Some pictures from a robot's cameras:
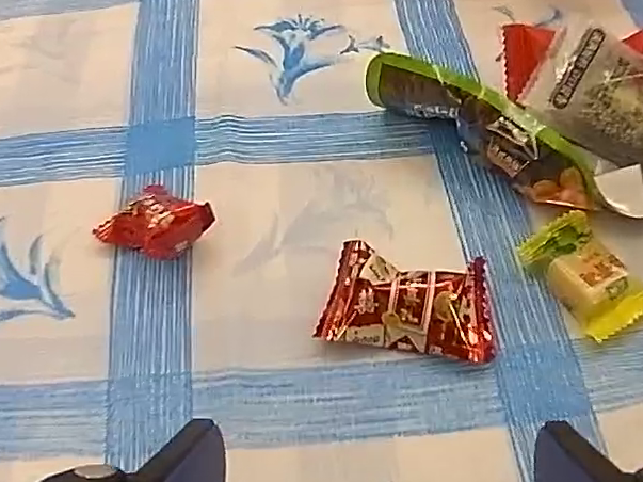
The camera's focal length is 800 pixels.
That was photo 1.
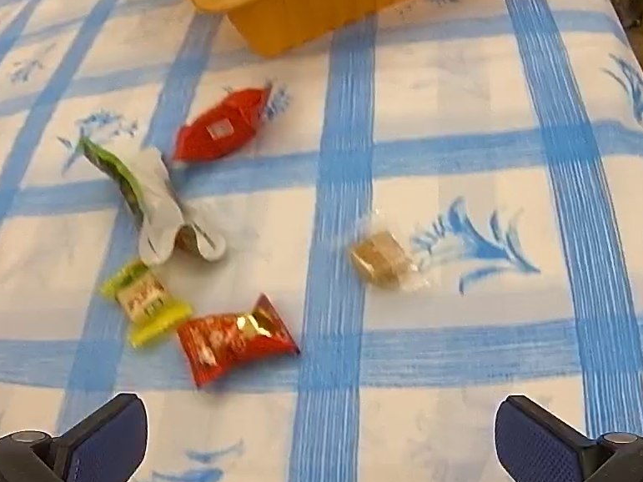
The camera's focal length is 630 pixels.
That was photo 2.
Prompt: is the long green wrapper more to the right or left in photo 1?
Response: Right.

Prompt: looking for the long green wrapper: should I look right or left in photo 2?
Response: Left.

